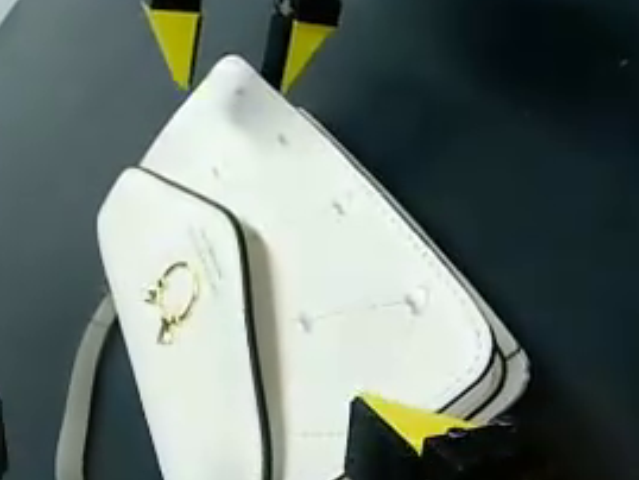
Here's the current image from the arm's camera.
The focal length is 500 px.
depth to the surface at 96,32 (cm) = 57.2
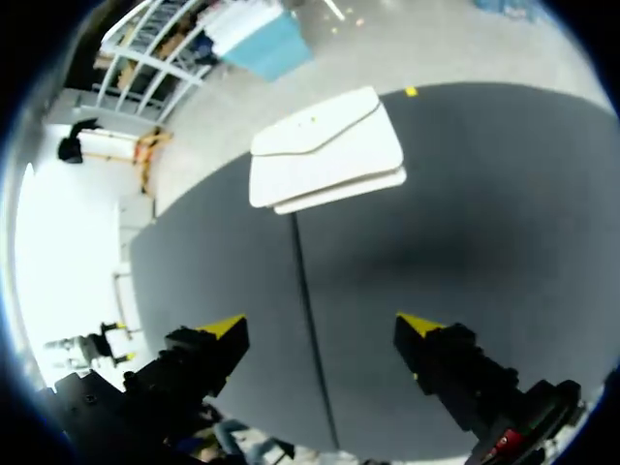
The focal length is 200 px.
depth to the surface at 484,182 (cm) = 19.1
